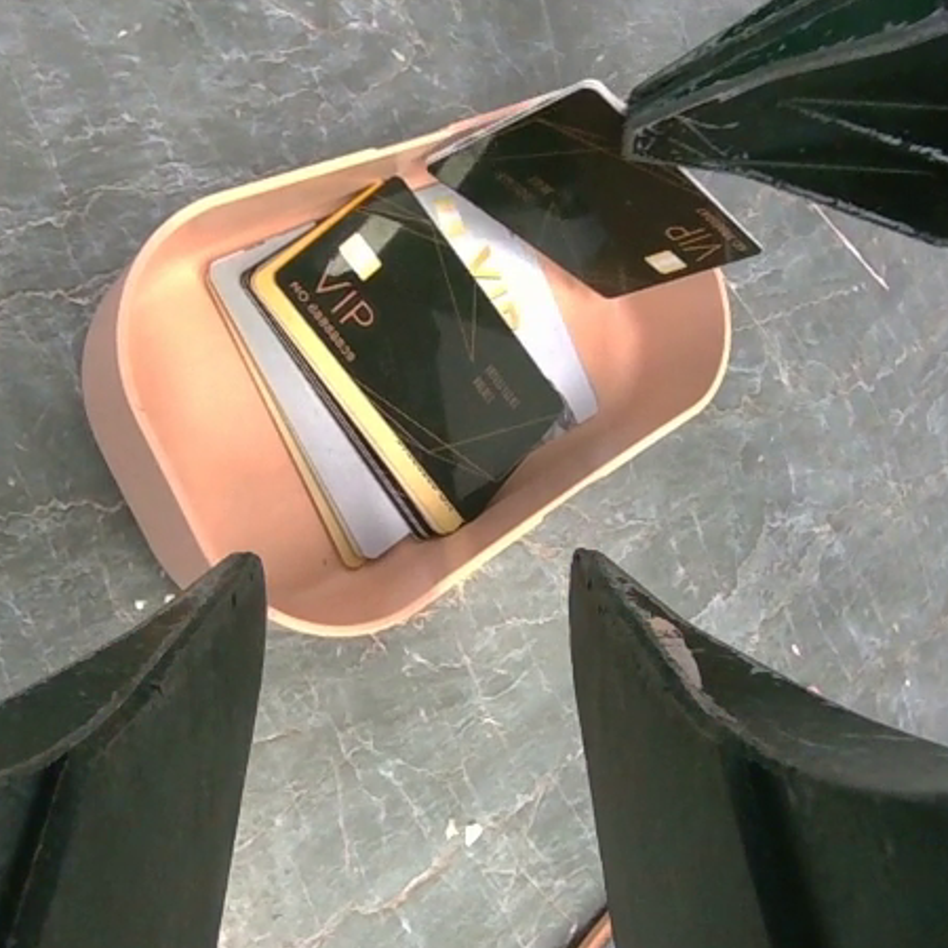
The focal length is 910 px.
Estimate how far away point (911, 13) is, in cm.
15.9
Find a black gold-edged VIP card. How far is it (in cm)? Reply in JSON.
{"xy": [388, 321], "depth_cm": 24.5}
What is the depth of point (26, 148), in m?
0.215
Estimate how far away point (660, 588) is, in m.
0.313
